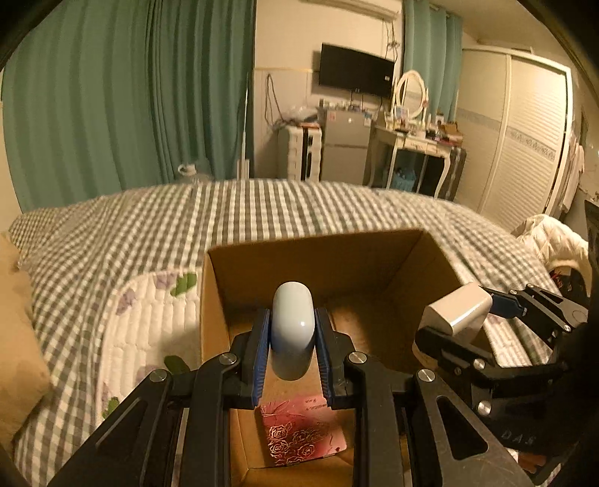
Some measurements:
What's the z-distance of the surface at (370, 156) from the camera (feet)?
6.5
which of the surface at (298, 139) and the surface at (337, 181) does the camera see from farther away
surface at (337, 181)
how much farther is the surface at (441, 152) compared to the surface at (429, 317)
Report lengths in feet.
5.1
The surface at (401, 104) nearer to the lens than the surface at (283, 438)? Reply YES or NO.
NO.
